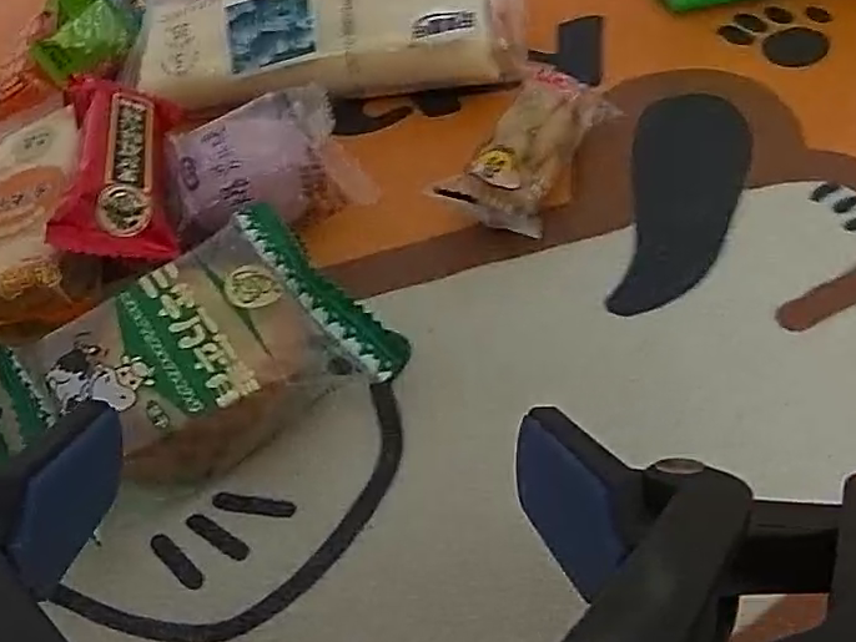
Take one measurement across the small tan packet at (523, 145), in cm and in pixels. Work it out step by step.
Actual size ≈ 2.4 cm
Endpoints: (495, 124), (569, 180)
Size in the image = √((569 - 495)² + (180 - 124)²) = 93 px
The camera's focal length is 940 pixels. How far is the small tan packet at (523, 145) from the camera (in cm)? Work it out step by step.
Depth = focal length × actual size / size in the image = 940 × 2.4 / 93 = 24.3 cm
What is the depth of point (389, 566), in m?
0.17
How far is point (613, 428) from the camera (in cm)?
18.4
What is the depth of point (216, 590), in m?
0.17
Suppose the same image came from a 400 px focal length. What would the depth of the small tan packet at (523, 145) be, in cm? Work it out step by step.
Depth = focal length × actual size / size in the image = 400 × 2.4 / 93 = 10.3 cm
